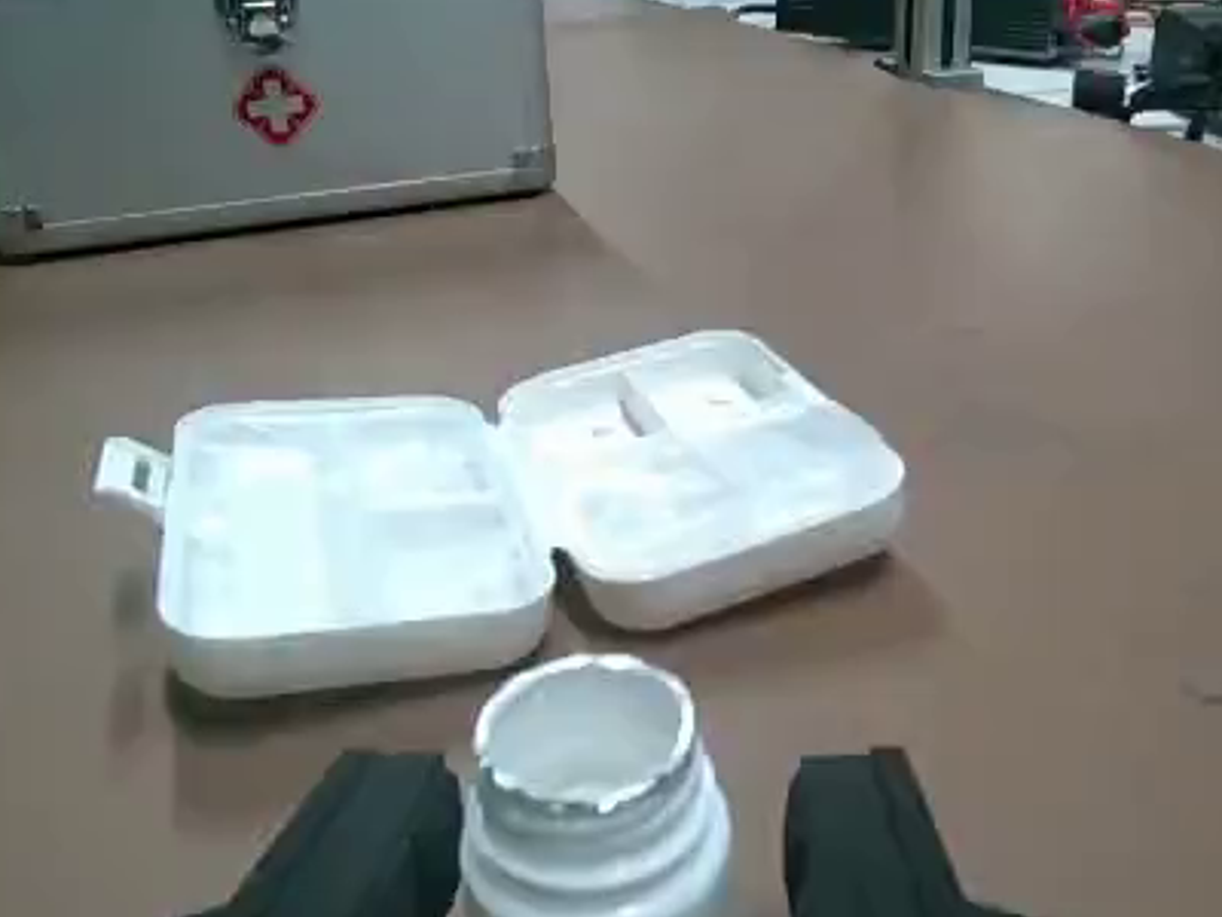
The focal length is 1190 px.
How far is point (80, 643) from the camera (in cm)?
24.9
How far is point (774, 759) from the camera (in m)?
0.210
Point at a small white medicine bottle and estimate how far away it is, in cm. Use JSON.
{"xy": [591, 887], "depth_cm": 12.9}
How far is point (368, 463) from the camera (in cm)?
28.9
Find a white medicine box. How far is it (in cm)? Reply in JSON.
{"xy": [508, 502], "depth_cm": 27.1}
